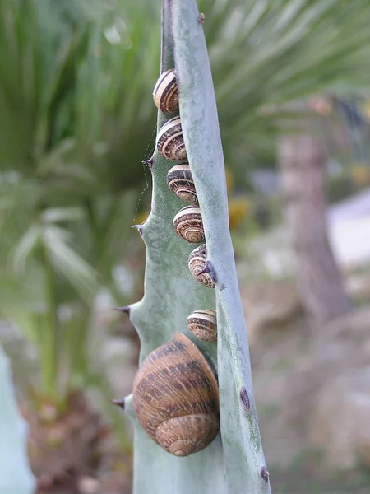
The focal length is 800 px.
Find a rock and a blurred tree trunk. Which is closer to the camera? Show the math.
Rock: at (270, 307), depth ≈ 411.3 cm
Blurred tree trunk: at (310, 226), depth ≈ 371.3 cm
Comparison: 371.3 < 411.3
Closer to the camera: blurred tree trunk
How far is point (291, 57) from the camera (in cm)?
205.5
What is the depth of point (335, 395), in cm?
298.6
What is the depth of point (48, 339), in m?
2.300
